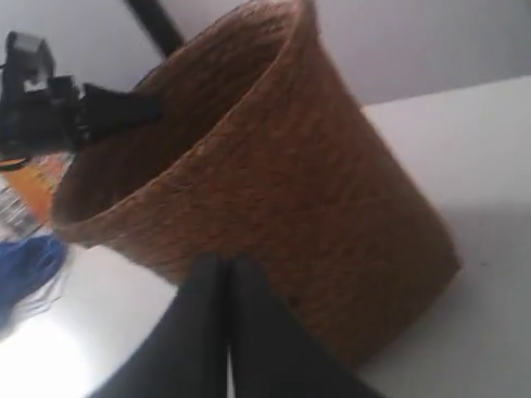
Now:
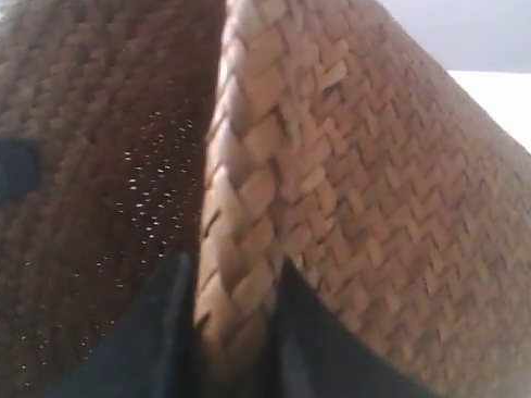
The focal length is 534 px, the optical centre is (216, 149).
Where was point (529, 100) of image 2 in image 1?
[425, 120]
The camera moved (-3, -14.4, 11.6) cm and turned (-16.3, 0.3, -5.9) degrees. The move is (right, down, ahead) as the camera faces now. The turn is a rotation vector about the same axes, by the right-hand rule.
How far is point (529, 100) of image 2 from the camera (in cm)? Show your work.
Same point in image 1: (425, 120)
Lens distortion: small
Without the rotation = (425, 120) rotated by (16.3, -0.3, 5.9) degrees = (443, -15)
Disparity in y = -15 - 100 = -115 px
Pixels from centre = -15 - 149 = -164 px
Depth = (focal length * move down - pixels from centre * move ahead) / disparity = (534 * (-14.4) - (-164) * 11.6) / (-115) = (-7689.6 - (-1902.4)) / (-115) = -5787.2 / (-115) = 50.3 cm
